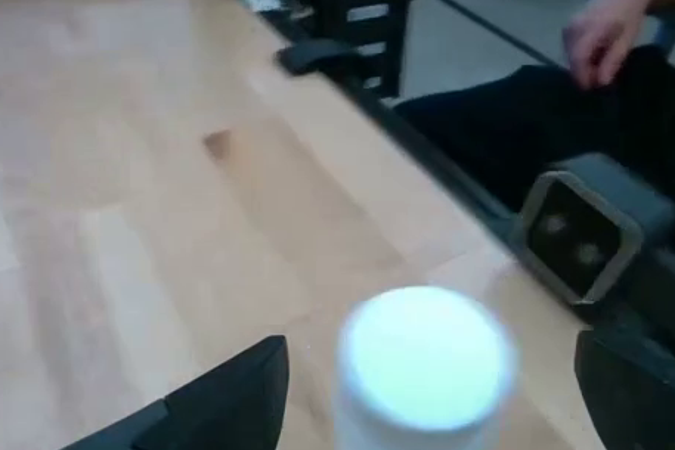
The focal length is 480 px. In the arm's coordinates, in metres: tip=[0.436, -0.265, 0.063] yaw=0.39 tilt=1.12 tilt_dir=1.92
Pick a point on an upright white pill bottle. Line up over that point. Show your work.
Upright white pill bottle: at (417, 385)
Where the gripper would land: (429, 348)
Gap right in the picture ≈ -0.004 m
Gap up in the picture ≈ -0.012 m
Picture right, in the arm's axes = (cos(yaw), sin(yaw)) = (cos(0.39), sin(0.39)) = (0.925, 0.380)
Picture up, in the arm's axes = (-sin(yaw), cos(yaw)) = (-0.380, 0.925)
Move = gap right · picture right + gap up · picture up = -0.004 · (0.925, 0.380) + (-0.012) · (-0.380, 0.925) = (0.001, -0.013) m
Goal = tip + move = (0.436, -0.265) + (0.001, -0.013) = (0.437, -0.278) m
Length of the move = √(0.001² + (-0.013)²) = 0.013 m
Already lined up (within 0.02 m)? 0.013 < 0.02, so yes
